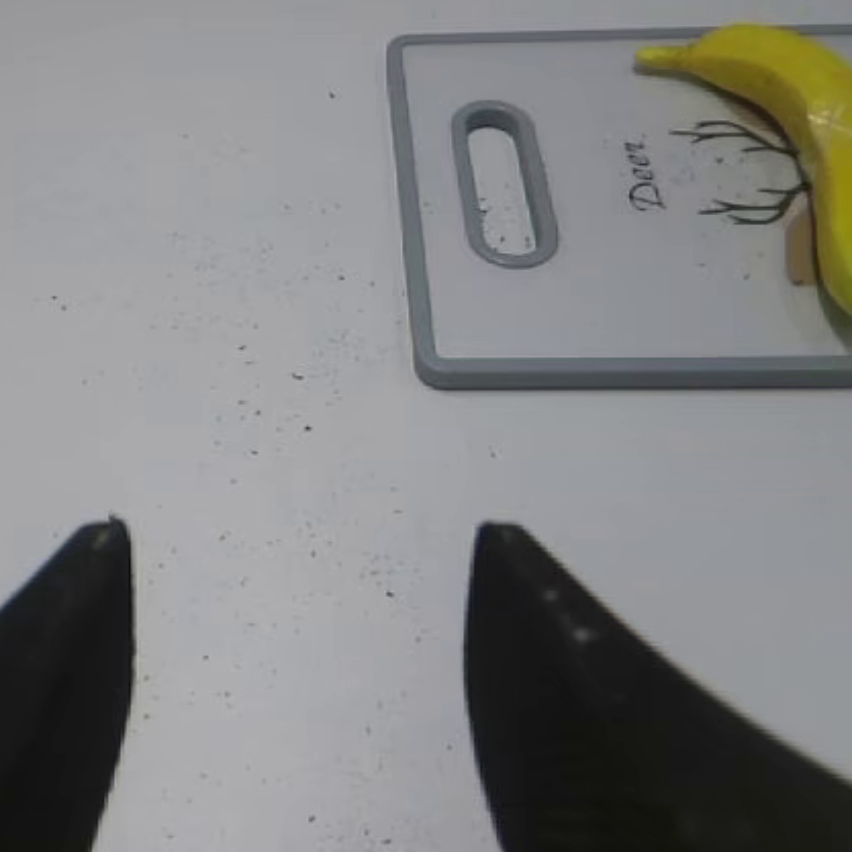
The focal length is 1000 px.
- Is the cutting board seen at [601, 364] inside 100 mm of the manipulator's finger tips?
[A] No
[B] Yes
- A
